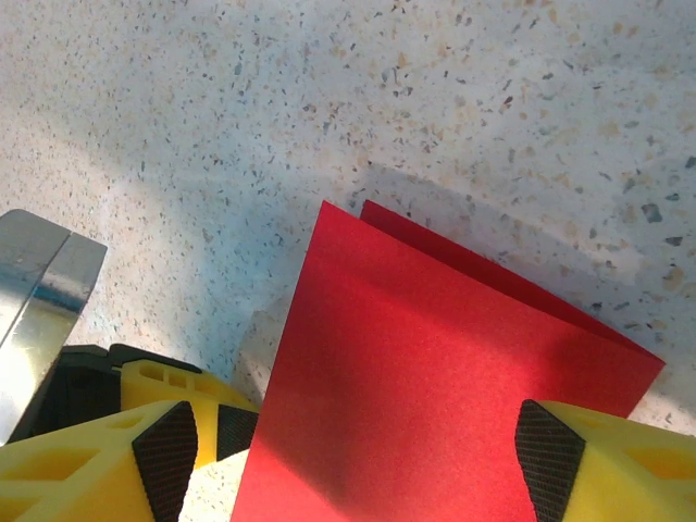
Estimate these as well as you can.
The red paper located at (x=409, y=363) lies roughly 0.039 metres from the fingertips.
